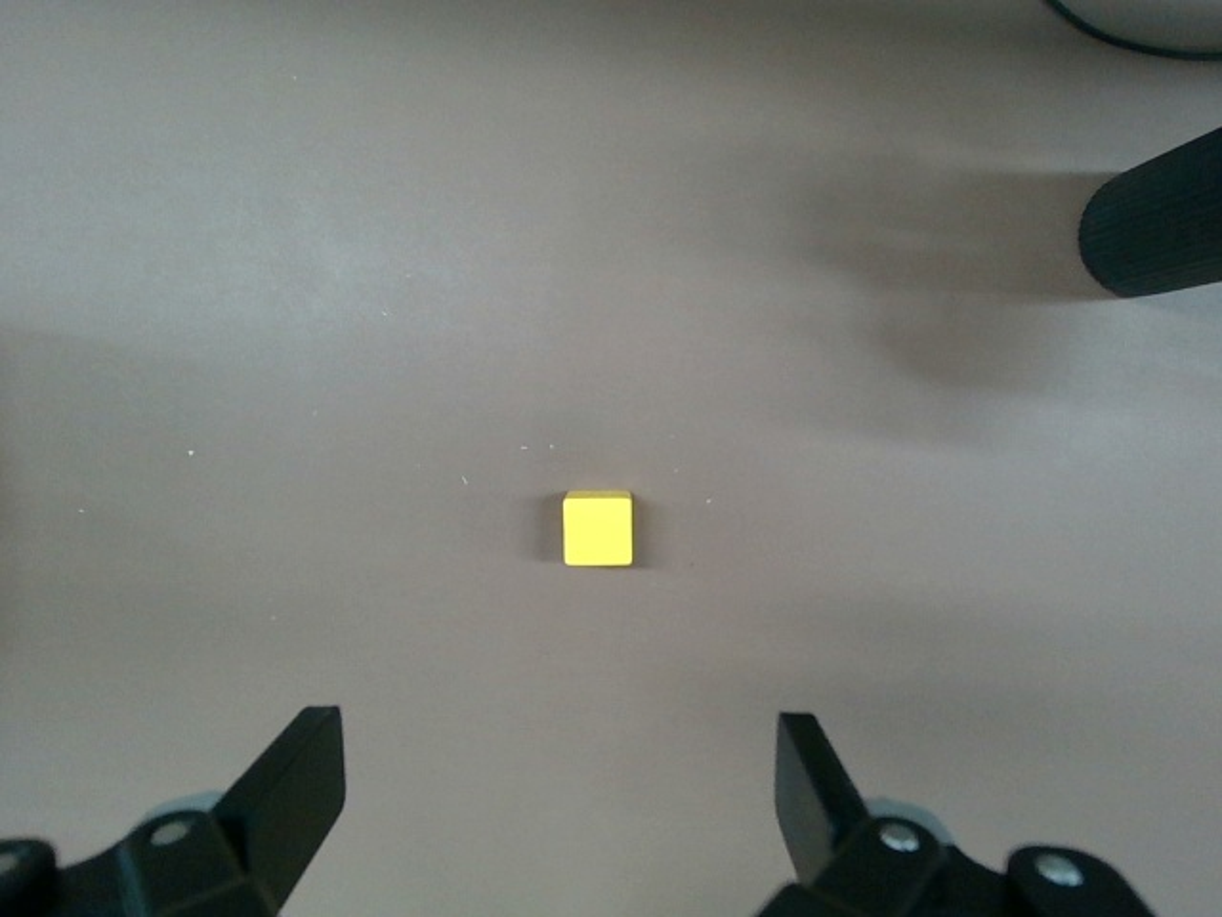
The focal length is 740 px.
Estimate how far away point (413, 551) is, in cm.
59.1
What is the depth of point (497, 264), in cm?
56.8
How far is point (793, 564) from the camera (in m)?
0.59
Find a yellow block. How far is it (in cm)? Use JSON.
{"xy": [596, 514], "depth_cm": 54.1}
